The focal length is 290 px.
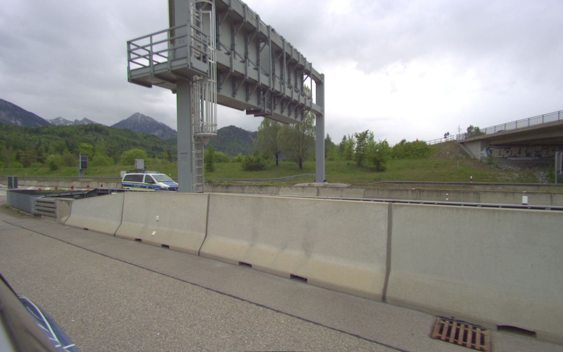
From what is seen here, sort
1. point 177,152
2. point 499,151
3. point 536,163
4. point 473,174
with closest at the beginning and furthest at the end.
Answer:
1. point 177,152
2. point 473,174
3. point 536,163
4. point 499,151

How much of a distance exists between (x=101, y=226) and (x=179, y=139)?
144 inches

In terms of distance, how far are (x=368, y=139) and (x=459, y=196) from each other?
4590cm

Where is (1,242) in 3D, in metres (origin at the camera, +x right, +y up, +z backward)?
(-6.71, -1.59, -7.12)

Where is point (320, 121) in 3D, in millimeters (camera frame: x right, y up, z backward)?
(3533, 4176, -23570)

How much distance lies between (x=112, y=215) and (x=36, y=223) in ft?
14.9

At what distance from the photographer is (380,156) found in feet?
163

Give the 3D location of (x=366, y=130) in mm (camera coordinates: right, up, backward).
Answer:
(16059, 7681, -52248)

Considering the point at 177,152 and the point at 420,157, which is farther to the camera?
the point at 420,157

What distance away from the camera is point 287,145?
5112cm

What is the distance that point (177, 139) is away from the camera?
34.2 feet

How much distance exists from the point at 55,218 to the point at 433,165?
178ft

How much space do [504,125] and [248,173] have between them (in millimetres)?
41887

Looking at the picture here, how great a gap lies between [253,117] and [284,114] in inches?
94.2

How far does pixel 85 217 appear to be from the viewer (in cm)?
910

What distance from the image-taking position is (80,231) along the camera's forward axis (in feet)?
28.2

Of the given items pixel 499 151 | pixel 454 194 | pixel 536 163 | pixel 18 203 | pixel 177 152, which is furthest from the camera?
pixel 499 151

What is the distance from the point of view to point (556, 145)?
161 feet

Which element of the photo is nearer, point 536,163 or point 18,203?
point 18,203

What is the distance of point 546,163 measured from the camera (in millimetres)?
46538

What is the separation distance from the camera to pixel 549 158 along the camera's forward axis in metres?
48.5

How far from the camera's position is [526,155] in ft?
163

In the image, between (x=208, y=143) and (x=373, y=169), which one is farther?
(x=373, y=169)
